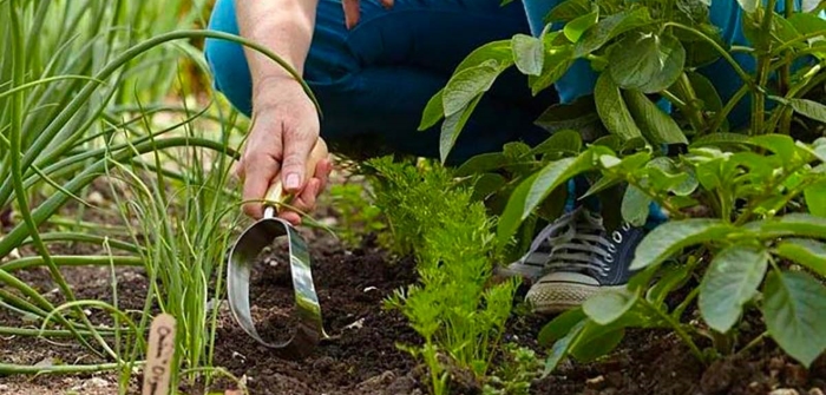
the green leaf at (677, 239) z-depth:
1.77 meters
measured depth of the spot at pixel (539, 296):
2.32 meters
Euclidean distance the spot at pixel (539, 296) to the green leaf at (677, 239):
0.56 meters
